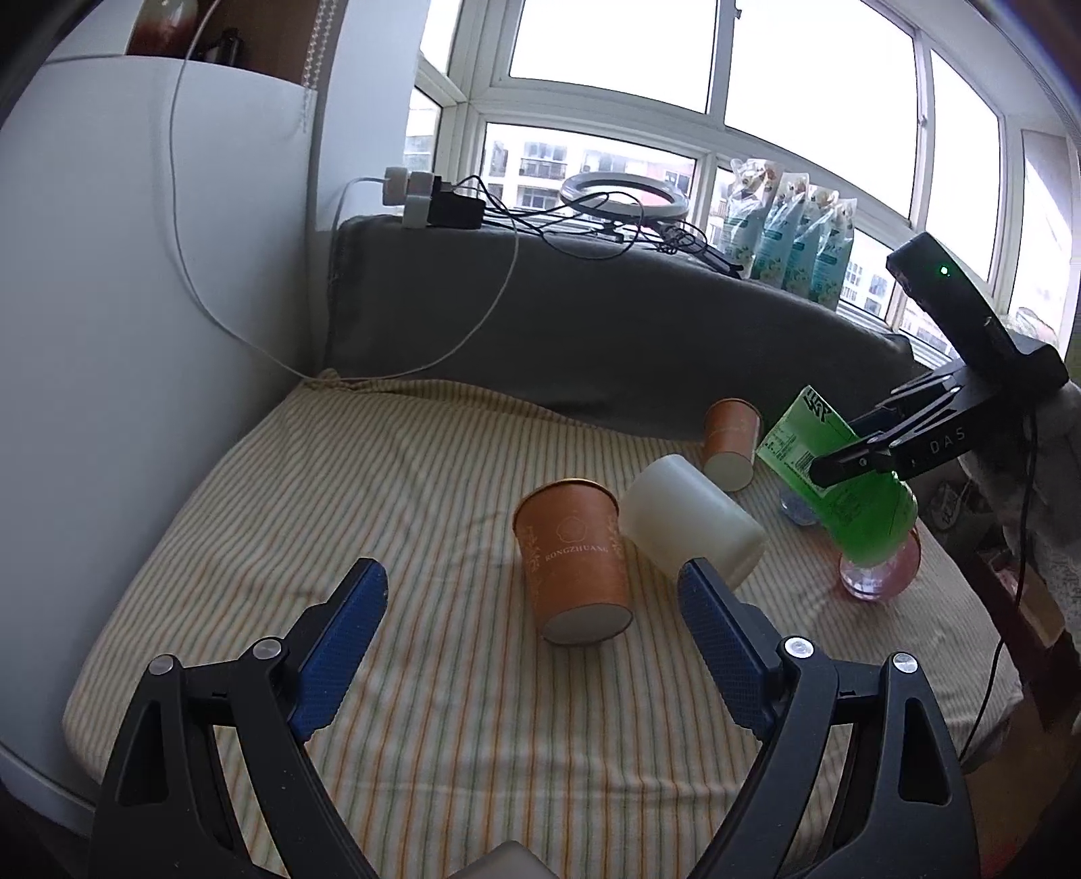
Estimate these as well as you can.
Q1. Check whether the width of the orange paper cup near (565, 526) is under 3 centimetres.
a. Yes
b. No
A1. b

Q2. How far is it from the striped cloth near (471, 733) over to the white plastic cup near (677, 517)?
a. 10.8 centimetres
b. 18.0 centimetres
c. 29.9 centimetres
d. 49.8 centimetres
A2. b

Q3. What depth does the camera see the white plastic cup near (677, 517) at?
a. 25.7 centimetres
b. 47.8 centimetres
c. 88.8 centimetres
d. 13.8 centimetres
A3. a

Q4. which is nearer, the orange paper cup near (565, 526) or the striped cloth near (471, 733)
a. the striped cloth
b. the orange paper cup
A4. a

